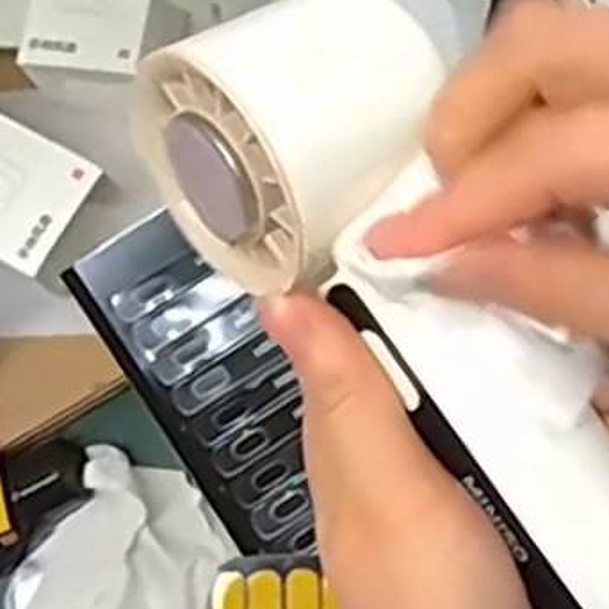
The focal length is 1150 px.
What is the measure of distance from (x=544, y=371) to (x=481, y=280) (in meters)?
0.025

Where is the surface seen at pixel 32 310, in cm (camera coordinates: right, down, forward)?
(-14.6, 0.2, 64.2)

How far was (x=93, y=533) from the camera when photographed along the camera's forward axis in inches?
24.66

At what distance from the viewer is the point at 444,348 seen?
0.768ft

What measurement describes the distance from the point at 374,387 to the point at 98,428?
0.420 meters

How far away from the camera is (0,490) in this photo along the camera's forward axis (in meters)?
0.616

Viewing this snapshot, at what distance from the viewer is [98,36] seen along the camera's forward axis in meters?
0.598

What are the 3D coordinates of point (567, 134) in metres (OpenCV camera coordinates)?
(0.048, -0.031, 0.207)

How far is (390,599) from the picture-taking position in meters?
0.239

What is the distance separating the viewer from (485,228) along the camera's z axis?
0.707ft

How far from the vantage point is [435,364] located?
23.6 cm

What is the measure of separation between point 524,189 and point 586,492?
6.7 cm

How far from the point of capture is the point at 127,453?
639mm

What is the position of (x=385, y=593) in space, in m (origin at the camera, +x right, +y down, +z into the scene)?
(0.017, 0.059, 0.239)

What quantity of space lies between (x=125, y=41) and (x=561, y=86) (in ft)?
1.386

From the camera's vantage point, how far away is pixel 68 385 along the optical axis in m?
0.640
